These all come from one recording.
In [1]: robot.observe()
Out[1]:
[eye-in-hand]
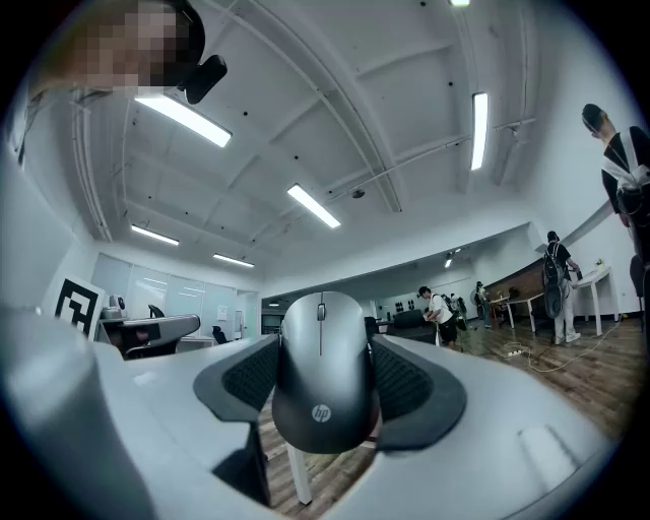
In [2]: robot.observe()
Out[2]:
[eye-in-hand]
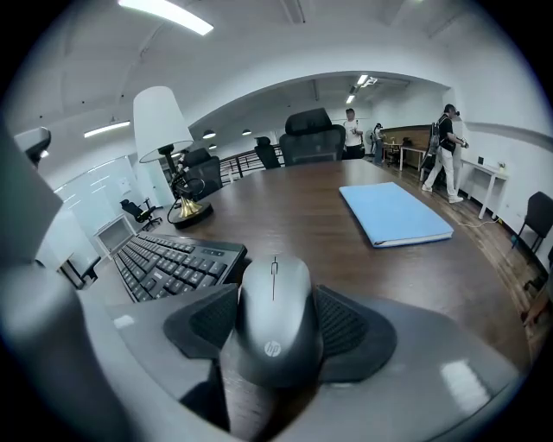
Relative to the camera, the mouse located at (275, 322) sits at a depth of seven centimetres.
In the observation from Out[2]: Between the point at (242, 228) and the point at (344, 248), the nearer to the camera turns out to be the point at (344, 248).
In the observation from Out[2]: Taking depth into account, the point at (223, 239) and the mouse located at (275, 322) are twenty centimetres apart.
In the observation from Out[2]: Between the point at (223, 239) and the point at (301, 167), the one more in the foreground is the point at (223, 239).
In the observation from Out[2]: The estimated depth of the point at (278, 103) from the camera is four hundred twenty-three centimetres.
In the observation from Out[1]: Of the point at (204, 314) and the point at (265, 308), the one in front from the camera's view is the point at (204, 314).
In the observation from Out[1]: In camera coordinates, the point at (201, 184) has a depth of two hundred fifty-six centimetres.
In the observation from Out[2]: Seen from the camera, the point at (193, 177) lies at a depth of one hundred forty-seven centimetres.
